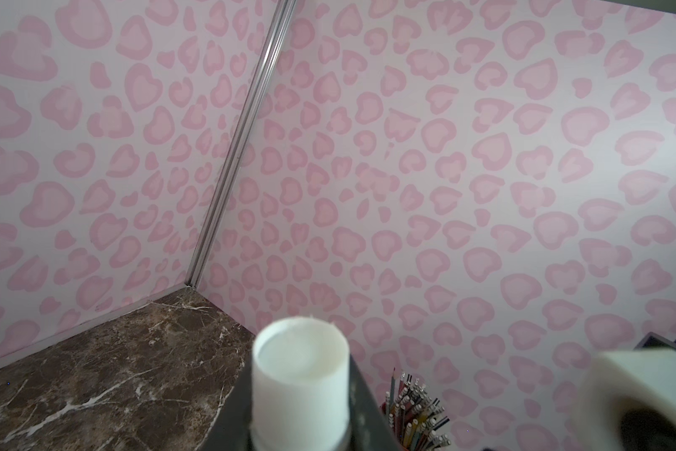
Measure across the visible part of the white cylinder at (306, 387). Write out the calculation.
Actual span ~ 2.2 cm
Endpoints: (252, 387), (348, 387)
Span in pixels = 348 - 252 = 96 px
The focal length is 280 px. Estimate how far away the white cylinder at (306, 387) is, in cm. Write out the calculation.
Depth = focal length * actual span / span in pixels = 280 * 2.2 / 96 = 6.4 cm
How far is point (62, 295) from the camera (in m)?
0.53
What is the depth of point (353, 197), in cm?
70.8
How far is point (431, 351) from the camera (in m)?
0.66
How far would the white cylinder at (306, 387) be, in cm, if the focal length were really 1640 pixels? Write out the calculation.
Depth = focal length * actual span / span in pixels = 1640 * 2.2 / 96 = 37.6 cm
